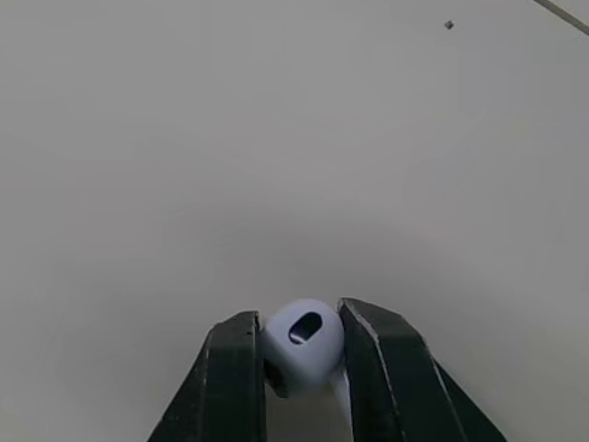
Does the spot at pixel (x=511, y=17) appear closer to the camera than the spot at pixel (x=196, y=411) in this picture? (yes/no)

No

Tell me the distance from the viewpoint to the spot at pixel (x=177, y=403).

Roughly 2.8 in from the viewpoint.

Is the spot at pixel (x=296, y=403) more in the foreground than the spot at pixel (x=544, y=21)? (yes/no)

Yes

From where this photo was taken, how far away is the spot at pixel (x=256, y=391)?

It's roughly 2.7 in from the lens.

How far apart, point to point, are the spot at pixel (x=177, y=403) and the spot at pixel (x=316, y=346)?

Roughly 1.0 in.

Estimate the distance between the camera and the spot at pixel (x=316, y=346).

I'd say 3.5 in.

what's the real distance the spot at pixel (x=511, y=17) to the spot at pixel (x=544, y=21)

Approximately 0.3 in.

